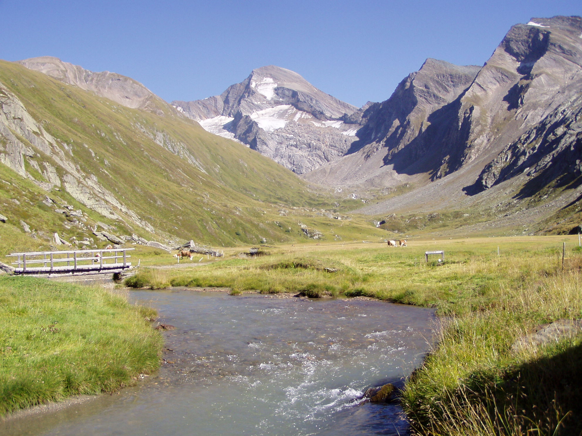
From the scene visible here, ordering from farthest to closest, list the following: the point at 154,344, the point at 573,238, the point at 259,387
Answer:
1. the point at 573,238
2. the point at 154,344
3. the point at 259,387

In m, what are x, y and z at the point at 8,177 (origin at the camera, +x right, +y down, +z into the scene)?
(-49.30, -7.14, 72.06)

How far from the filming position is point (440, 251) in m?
40.6

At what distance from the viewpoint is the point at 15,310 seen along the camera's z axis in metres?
16.1

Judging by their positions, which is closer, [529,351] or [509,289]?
[529,351]

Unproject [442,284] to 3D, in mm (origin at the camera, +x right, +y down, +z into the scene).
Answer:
(10446, 4601, 28484)

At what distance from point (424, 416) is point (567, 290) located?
24.0ft

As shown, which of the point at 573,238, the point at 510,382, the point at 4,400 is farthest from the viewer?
the point at 573,238

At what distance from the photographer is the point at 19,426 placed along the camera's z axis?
10.3m

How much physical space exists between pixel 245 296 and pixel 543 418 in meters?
26.3

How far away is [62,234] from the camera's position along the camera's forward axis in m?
65.8

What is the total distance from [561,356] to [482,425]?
8.61ft

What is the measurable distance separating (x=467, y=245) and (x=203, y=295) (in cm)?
4566

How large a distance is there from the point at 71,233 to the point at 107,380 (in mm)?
62529

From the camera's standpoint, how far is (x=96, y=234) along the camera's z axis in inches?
2862

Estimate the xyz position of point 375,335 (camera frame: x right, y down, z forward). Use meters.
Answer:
(3.82, 5.27, 18.59)

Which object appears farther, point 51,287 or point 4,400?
point 51,287

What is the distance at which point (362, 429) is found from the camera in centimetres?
1011

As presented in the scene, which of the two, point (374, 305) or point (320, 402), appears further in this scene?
point (374, 305)

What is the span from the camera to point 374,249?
225 feet

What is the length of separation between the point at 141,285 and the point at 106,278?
7.36 m

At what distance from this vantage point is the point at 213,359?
15.9 meters

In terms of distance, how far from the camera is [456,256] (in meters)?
44.0
